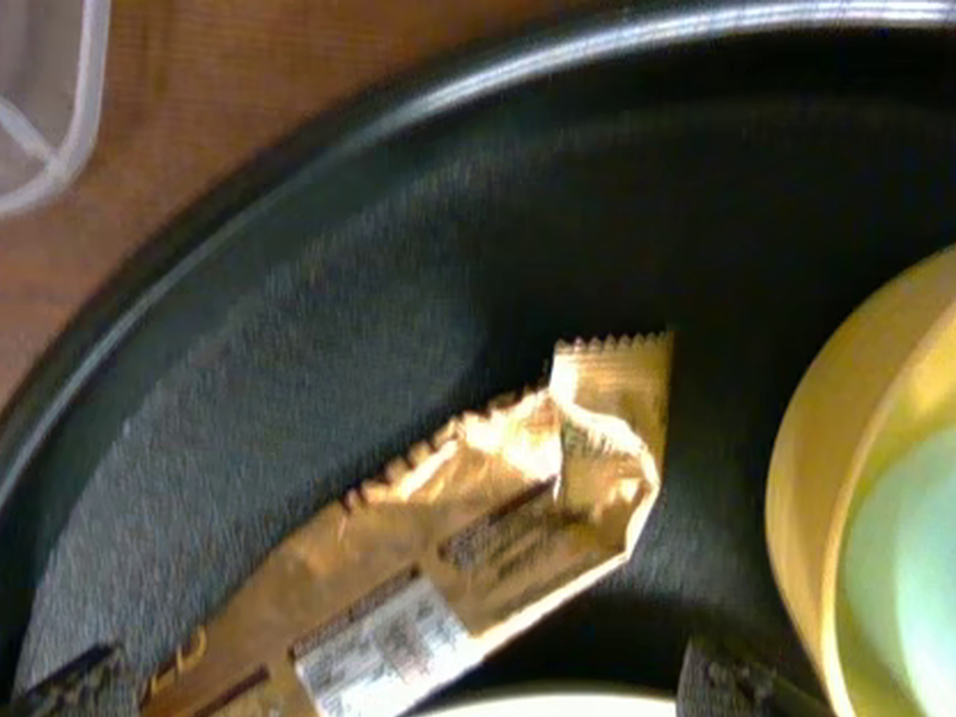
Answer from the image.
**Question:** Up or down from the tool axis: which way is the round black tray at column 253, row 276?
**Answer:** Up.

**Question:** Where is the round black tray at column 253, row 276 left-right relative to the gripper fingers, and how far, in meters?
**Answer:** 0.030 meters left.

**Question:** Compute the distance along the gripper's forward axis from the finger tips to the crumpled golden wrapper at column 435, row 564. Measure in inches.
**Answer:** 1.8 inches.

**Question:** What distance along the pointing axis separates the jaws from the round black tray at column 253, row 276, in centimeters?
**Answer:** 7.2 centimeters.

